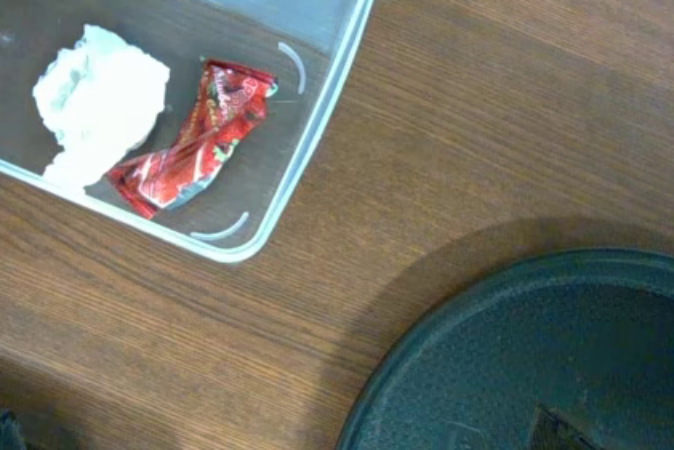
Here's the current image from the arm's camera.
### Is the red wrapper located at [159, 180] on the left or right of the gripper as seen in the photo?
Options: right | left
left

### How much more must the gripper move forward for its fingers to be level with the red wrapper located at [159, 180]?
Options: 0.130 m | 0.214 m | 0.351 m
0.214 m

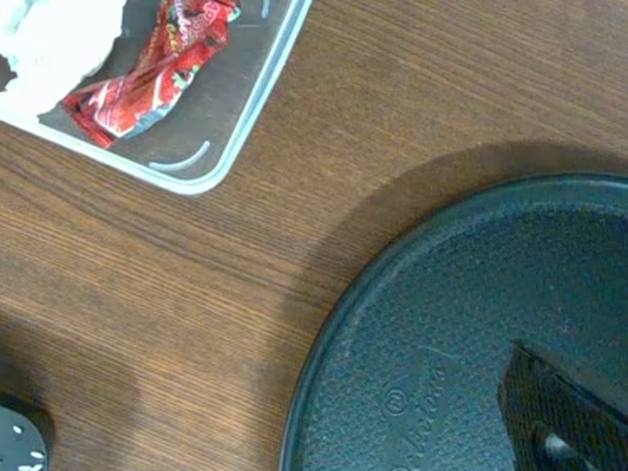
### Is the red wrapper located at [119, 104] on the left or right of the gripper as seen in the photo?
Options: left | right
left

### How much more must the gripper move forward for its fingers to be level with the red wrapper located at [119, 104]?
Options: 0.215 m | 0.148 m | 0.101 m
0.215 m

